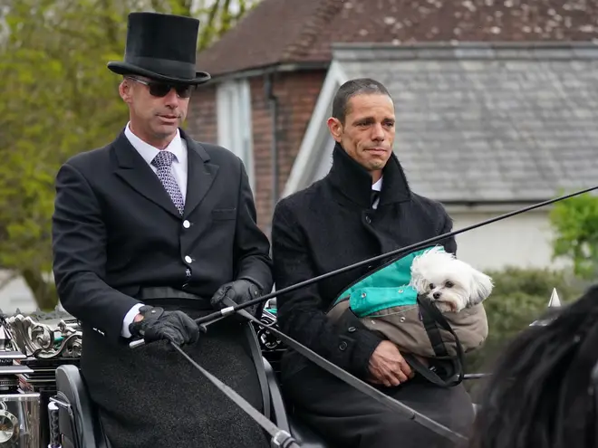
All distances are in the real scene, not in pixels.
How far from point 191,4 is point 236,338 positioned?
3113 centimetres

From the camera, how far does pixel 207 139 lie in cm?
4431

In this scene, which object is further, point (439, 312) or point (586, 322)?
point (439, 312)

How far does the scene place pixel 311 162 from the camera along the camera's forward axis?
115 ft

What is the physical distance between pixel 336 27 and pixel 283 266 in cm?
3050

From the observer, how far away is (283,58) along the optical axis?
38.8m

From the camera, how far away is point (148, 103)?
31.4 ft

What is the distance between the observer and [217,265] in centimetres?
971

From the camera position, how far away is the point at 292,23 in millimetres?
40937

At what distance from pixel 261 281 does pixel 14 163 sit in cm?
2704

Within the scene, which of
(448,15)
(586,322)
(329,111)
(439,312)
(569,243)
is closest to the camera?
(586,322)

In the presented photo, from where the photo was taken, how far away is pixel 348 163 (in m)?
9.73

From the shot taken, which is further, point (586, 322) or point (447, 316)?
point (447, 316)

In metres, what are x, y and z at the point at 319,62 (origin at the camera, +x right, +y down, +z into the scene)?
(0.28, -2.19, 38.56)

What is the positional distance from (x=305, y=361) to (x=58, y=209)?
3.21 feet

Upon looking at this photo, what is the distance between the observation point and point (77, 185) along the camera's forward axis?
9.49 m

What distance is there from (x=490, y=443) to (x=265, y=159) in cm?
3623

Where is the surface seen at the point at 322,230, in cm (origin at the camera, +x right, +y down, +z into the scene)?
(8, 2, 966)

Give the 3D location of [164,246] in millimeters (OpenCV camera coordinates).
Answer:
(-451, 76, 9531)

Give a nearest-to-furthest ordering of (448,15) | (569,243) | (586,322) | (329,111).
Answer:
(586,322) → (569,243) → (329,111) → (448,15)

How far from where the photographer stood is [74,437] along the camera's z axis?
946 centimetres

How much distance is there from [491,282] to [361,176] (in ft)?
2.46

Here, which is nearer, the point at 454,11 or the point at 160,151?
the point at 160,151
